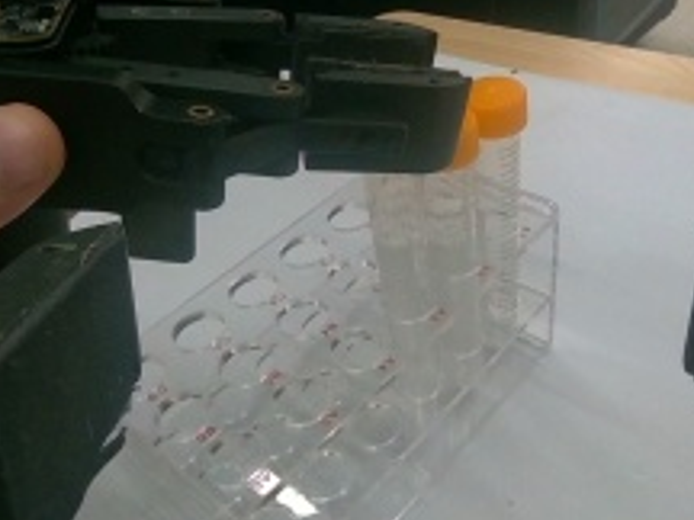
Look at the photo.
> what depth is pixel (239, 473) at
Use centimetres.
18.4 centimetres
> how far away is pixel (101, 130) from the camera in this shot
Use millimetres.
135 millimetres
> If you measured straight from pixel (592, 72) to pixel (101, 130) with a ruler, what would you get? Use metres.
0.442 metres
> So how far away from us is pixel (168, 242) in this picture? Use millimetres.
151 millimetres
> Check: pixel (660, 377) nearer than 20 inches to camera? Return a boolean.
true
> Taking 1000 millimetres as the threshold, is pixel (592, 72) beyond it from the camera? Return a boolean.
false
